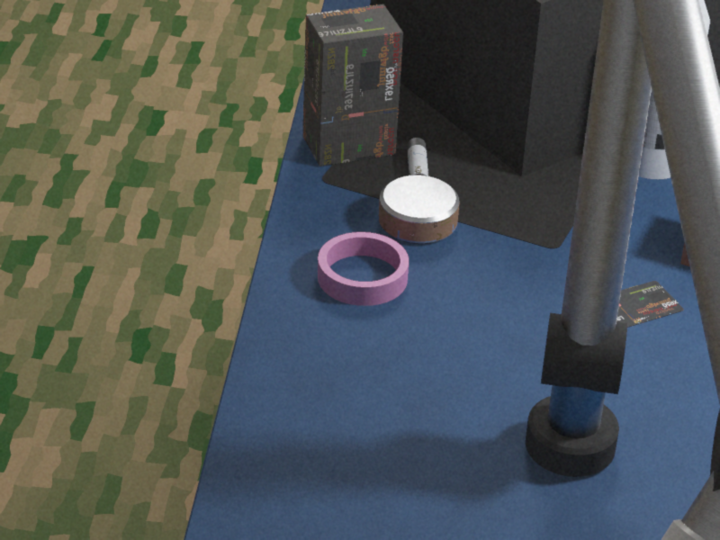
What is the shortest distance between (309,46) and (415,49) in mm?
184

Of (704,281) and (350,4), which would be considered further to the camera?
(350,4)

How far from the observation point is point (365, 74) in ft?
6.640

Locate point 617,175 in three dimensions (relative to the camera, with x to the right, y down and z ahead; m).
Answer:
(0.216, -0.079, 1.558)

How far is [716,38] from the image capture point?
215.5cm

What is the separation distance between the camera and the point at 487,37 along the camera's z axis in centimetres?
204.6

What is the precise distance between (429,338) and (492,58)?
37.1 cm

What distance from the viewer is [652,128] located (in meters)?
2.048

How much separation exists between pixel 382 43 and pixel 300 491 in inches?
22.13

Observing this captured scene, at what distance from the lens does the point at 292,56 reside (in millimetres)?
3505

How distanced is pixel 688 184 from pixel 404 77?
90.2cm

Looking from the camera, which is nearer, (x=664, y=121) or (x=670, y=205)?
(x=664, y=121)

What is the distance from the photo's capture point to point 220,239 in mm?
3038

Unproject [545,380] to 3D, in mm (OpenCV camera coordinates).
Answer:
(164, 98, 1647)

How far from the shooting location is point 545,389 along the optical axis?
1.795m

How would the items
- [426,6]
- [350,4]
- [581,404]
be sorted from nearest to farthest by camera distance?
1. [581,404]
2. [426,6]
3. [350,4]

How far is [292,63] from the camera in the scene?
3.485 metres

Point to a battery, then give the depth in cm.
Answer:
(417, 157), 206.3 cm
